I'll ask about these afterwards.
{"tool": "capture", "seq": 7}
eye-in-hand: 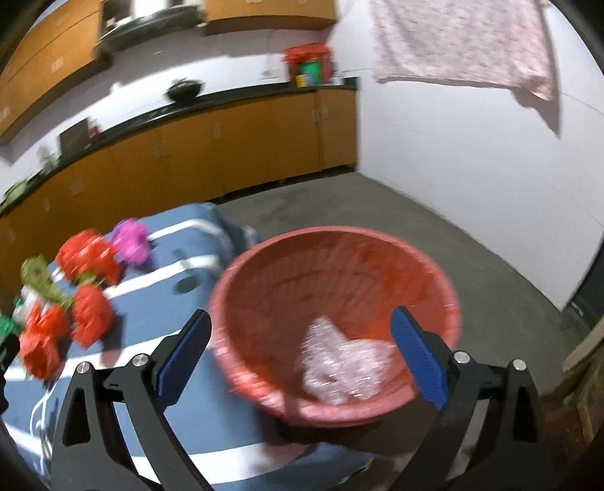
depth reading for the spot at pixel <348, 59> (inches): 57.5
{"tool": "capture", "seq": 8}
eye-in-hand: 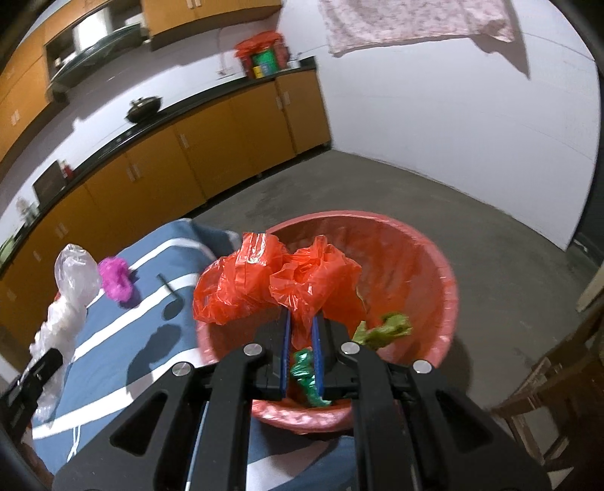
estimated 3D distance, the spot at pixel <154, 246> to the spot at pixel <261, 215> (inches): 39.1
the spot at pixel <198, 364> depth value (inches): 7.4
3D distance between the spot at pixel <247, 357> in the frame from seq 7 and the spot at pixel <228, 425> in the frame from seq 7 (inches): 3.6
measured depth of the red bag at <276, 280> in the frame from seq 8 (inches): 4.8
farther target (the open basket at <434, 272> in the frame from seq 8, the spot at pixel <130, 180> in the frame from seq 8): spot at pixel <130, 180> in the frame from seq 8
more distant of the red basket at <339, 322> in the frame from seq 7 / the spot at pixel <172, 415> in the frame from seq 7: red basket at <339, 322> in the frame from seq 7
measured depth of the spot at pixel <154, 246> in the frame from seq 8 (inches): 15.5
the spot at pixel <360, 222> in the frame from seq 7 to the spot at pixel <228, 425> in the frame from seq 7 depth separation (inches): 46.2
